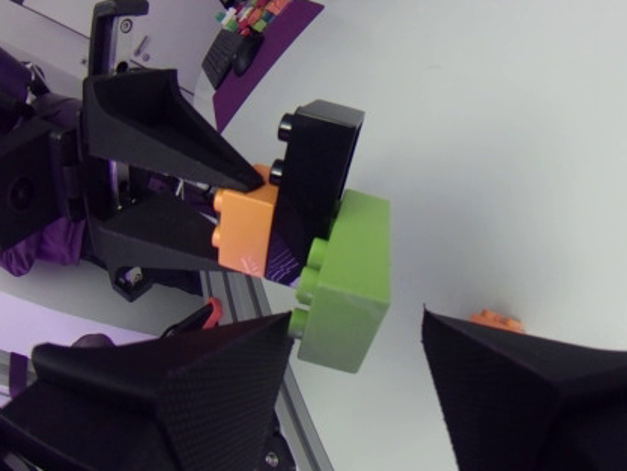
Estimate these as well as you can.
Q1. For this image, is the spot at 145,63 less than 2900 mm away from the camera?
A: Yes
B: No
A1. A

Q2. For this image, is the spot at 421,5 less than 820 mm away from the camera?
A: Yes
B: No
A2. A

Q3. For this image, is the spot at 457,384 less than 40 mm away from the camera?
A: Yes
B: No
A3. B

